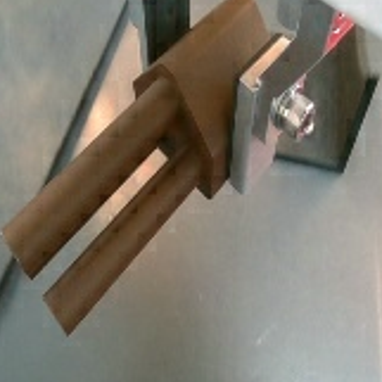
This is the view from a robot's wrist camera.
### Which object, the spot at pixel (100,371) or the spot at pixel (86,107), has more distance to the camera? Answer in a sentence.
Between the spot at pixel (100,371) and the spot at pixel (86,107), the one lying at greater depth is the spot at pixel (86,107).

### Which one's further back, the spot at pixel (267,174) or the spot at pixel (6,309)? Answer in a sentence.
Measured from the camera, the farther of the spot at pixel (267,174) and the spot at pixel (6,309) is the spot at pixel (267,174).

### Please give distance of the fixture located at (330,117) from the spot at pixel (6,309). [inches] Round it. Answer in a sentence.
Going straight from the fixture located at (330,117) to the spot at pixel (6,309) covers 11 inches.

